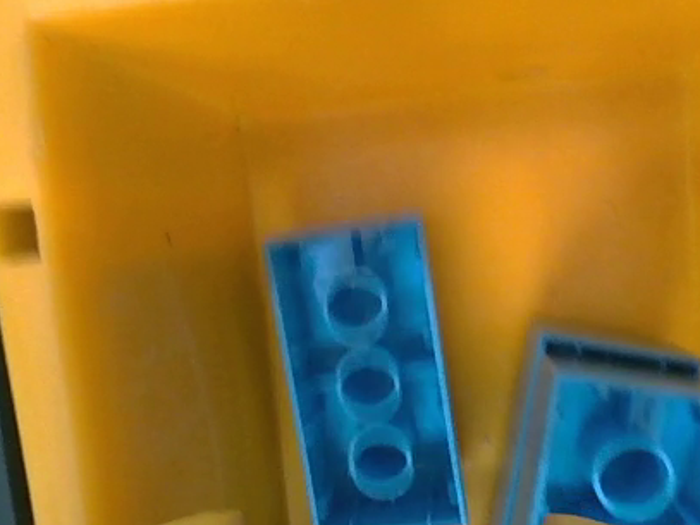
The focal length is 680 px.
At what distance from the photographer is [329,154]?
0.152 metres

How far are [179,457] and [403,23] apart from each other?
0.075m

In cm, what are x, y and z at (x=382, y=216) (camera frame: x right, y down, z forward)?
(0.7, -1.0, 15.1)

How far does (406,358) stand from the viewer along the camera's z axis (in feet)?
0.423

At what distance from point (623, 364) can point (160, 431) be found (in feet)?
0.285

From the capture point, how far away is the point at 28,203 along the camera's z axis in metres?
0.084

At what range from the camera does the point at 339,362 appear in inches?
5.02

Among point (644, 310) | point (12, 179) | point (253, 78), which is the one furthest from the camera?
point (644, 310)

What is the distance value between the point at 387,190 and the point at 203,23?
2.71 inches

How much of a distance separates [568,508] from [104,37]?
0.342ft

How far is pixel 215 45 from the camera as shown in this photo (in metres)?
0.099

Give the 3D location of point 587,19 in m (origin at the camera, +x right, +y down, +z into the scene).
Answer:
(0.036, -0.037, 0.103)

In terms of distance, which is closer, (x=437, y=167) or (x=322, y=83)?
(x=322, y=83)

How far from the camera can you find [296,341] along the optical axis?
130mm

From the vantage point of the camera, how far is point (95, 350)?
0.292 feet

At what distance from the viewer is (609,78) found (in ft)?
0.459

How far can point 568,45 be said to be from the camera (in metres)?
0.116

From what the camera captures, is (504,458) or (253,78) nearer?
(253,78)

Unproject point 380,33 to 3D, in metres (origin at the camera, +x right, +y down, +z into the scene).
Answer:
(0.005, -0.033, 0.100)

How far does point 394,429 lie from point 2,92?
85 millimetres

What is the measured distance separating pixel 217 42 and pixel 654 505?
100 mm

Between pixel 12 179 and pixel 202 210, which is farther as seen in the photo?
pixel 202 210

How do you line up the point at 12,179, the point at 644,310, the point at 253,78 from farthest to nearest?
the point at 644,310, the point at 253,78, the point at 12,179
